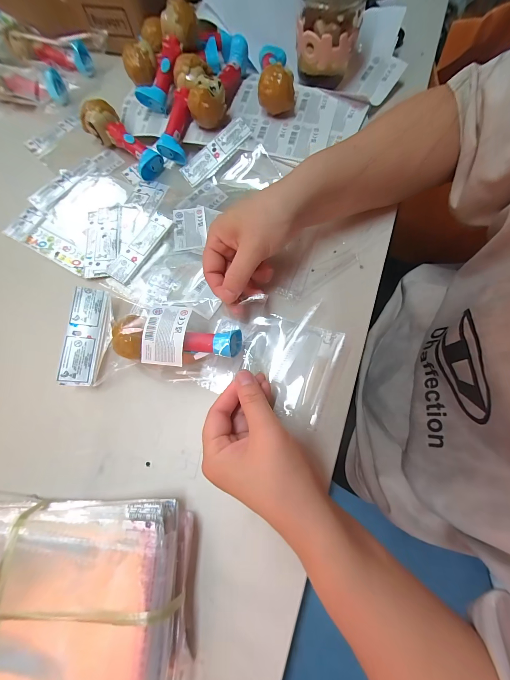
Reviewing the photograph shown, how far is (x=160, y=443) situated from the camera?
26.0 cm

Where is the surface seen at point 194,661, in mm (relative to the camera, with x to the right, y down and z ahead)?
(-49, 257, 208)

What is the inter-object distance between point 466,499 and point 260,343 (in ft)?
0.763

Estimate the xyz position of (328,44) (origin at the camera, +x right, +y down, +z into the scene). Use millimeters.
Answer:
(88, -355, 314)

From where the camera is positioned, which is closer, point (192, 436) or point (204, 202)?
point (192, 436)

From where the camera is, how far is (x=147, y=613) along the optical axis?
0.183 metres

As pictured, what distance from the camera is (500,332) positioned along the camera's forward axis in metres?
0.206

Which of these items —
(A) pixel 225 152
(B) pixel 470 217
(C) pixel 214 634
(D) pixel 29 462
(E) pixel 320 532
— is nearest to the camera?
(E) pixel 320 532

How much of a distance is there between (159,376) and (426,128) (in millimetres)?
359

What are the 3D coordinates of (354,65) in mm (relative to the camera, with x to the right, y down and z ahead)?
(138, -381, 362)

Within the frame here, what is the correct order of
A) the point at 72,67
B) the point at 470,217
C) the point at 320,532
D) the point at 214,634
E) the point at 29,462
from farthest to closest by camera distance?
1. the point at 72,67
2. the point at 470,217
3. the point at 29,462
4. the point at 214,634
5. the point at 320,532

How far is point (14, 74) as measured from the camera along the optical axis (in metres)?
0.380

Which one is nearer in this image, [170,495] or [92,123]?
[170,495]

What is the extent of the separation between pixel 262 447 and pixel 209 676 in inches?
7.63

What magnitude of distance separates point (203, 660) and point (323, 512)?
0.173 meters

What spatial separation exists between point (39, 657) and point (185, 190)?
0.452m

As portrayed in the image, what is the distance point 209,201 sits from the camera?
337 mm

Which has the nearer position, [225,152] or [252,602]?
[252,602]

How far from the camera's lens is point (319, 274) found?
0.297 m

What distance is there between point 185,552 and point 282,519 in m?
0.103

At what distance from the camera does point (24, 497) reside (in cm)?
24.5

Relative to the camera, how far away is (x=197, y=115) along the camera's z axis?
321 millimetres

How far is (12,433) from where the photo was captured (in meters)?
0.276
